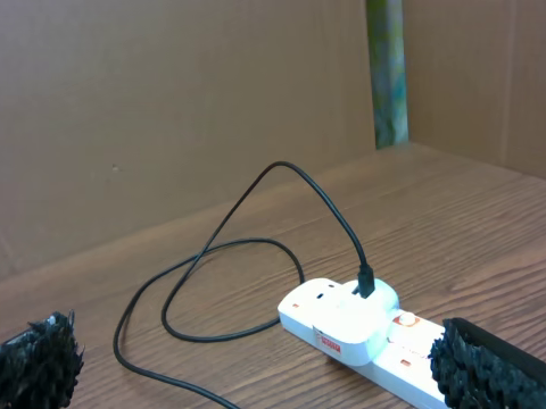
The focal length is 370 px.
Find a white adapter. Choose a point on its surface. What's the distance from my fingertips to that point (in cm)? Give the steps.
Where the fingertips would meet: pixel (263, 337), depth ≈ 9.5 cm
White adapter: pixel (370, 334), depth ≈ 26.7 cm
Forward = object depth − fingertip depth = 26.7 − 9.5 = 17.2 cm
Right of the fingertips ≈ 7.7 cm
Down from the fingertips ≈ 6.1 cm
Distance = √(forward² + right² + down²) = √(17.2² + 7.7² + 6.1²) = 19.8 cm
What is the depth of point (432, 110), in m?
0.670
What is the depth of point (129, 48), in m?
0.536
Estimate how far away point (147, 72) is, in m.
0.553
